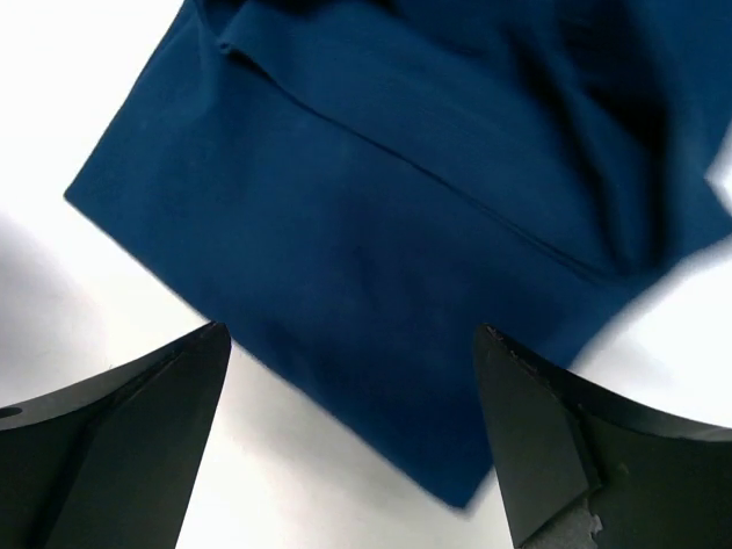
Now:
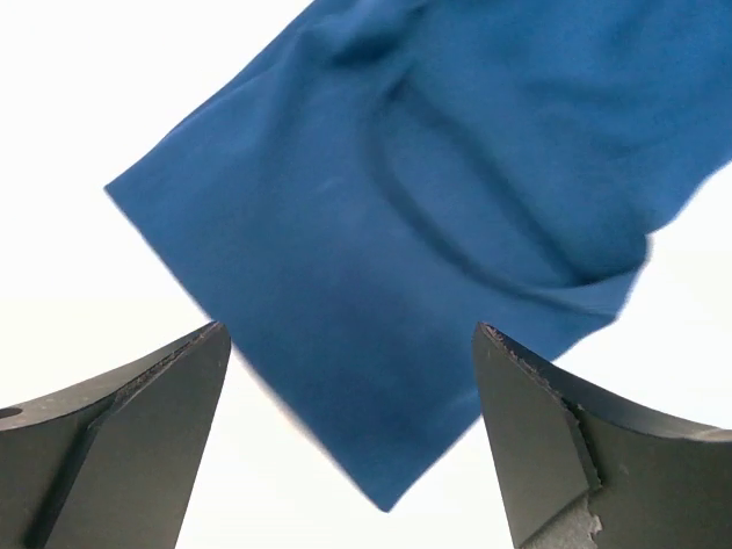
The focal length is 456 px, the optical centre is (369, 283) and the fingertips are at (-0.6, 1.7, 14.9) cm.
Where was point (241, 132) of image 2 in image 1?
[192, 88]
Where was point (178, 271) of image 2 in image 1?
[156, 268]
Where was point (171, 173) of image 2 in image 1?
[123, 159]
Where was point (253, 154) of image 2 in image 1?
[208, 114]
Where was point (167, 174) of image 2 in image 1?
[120, 161]
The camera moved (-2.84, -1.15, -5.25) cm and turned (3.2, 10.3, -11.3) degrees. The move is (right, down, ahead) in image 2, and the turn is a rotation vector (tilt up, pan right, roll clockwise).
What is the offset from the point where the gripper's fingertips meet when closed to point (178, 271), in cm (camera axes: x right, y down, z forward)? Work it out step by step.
In image 1: (156, 268)
Lens distortion: small
With the camera's turn undone = (156, 268) rotated by (-3.2, -10.3, 11.3) degrees = (53, 239)
Shift in x = 53 − 178 = -125 px
Pixels from centre = 53 − 369 = -316 px
Depth = (focal length × move right − pixels from centre × move ahead) ÷ shift = (456 × (-2.84) − (-316) × (-5.25)) ÷ (-125) = (-1295.04 − 1659) ÷ (-125) = -2954.04 ÷ (-125) = 23.6 cm
Right of the camera = (x − centre x) × depth ÷ focal length = (178 − 369) × 23.6 ÷ 456 = -9.9 cm
Down from the camera = (y − centre y) × depth ÷ focal length = (271 − 283) × 23.6 ÷ 456 = -0.6 cm
From the fingertips = (right, down, depth) − fingertips = (-9.9, -0.6, 23.6) − (-0.6, 1.7, 14.9) = (-9.3, -2.3, 8.7) cm
Would the fingertips close on that exact spot? no
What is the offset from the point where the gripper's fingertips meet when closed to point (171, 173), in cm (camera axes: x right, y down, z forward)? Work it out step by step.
In image 1: (123, 159)
Lens distortion: small
With the camera's turn undone = (123, 159) rotated by (-3.2, -10.3, 11.3) degrees = (42, 114)
Shift in x = 42 − 171 = -129 px
Pixels from centre = 42 − 369 = -327 px
Depth = (focal length × move right − pixels from centre × move ahead) ÷ shift = (456 × (-2.84) − (-327) × (-5.25)) ÷ (-129) = (-1295.04 − 1716.75) ÷ (-129) = -3011.79 ÷ (-129) = 23.3 cm
Right of the camera = (x − centre x) × depth ÷ focal length = (171 − 369) × 23.3 ÷ 456 = -10.1 cm
Down from the camera = (y − centre y) × depth ÷ focal length = (173 − 283) × 23.3 ÷ 456 = -5.6 cm
From the fingertips = (right, down, depth) − fingertips = (-10.1, -5.6, 23.3) − (-0.6, 1.7, 14.9) = (-9.5, -7.3, 8.4) cm
Would the fingertips close on that exact spot? no
